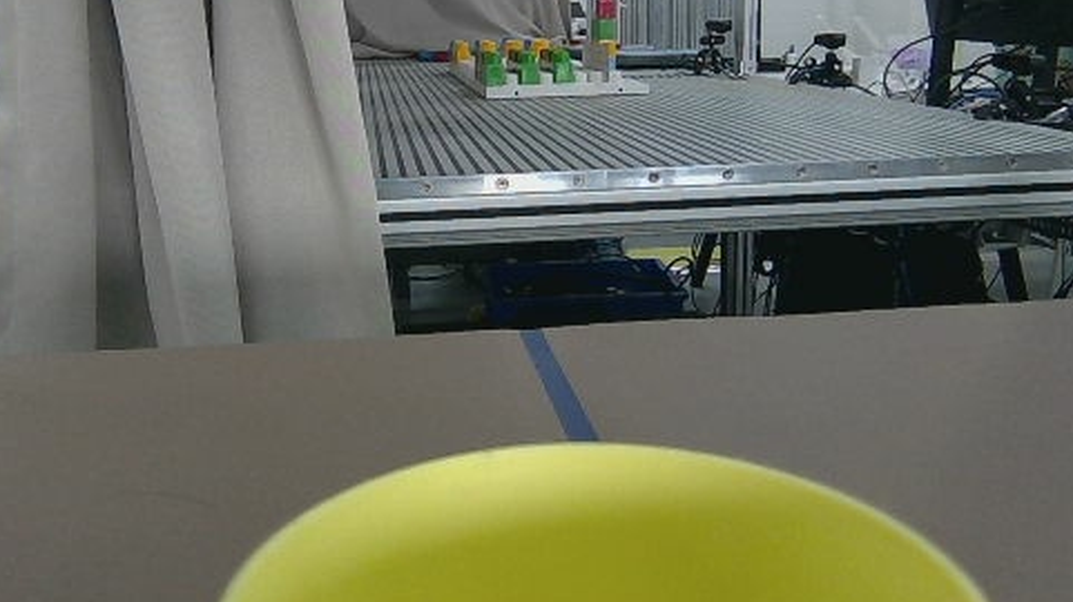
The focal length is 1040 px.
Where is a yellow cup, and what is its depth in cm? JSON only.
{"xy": [574, 578], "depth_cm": 14.9}
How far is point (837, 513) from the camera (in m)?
0.13
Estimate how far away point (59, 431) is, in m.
0.38
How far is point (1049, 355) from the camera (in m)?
0.43
